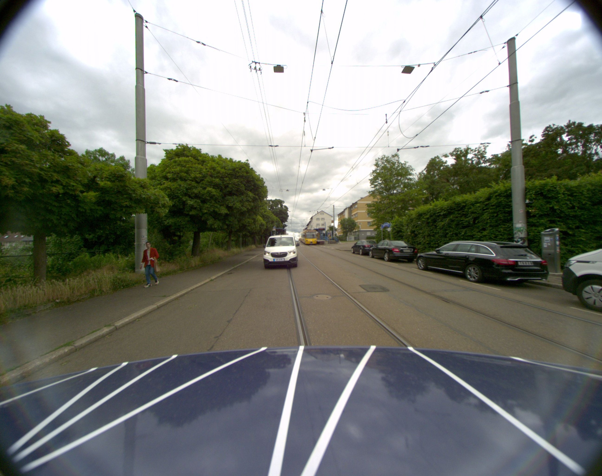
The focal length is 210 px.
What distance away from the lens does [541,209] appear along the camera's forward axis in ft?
29.0

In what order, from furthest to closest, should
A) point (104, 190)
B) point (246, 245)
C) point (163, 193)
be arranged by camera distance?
1. point (246, 245)
2. point (163, 193)
3. point (104, 190)

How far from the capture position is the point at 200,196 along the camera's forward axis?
33.1ft

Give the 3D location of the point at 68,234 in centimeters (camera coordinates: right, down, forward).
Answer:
(-583, -15, 528)

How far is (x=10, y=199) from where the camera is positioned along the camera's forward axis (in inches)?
136

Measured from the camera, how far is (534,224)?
9.10m

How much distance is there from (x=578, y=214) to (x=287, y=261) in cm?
1246

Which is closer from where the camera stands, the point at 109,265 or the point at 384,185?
the point at 109,265

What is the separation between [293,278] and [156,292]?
193 inches

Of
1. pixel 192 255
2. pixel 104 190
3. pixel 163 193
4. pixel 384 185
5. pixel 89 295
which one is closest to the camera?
pixel 104 190

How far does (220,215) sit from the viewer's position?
10738 millimetres

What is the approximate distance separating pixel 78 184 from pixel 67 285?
2795 millimetres

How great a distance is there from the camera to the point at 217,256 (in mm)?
16401

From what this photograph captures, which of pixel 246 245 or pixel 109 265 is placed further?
pixel 246 245

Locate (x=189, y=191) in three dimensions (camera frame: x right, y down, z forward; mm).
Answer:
(-5338, -2300, 10053)

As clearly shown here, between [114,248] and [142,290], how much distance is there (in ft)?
42.6

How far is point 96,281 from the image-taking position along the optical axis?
645 cm

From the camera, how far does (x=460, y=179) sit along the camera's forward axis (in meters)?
32.3

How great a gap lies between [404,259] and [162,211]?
1448 centimetres

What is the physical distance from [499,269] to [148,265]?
11373 mm

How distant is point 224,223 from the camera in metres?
11.8

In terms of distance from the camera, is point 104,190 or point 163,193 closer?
point 104,190

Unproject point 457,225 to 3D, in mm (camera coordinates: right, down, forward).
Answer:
(9446, -915, 12852)
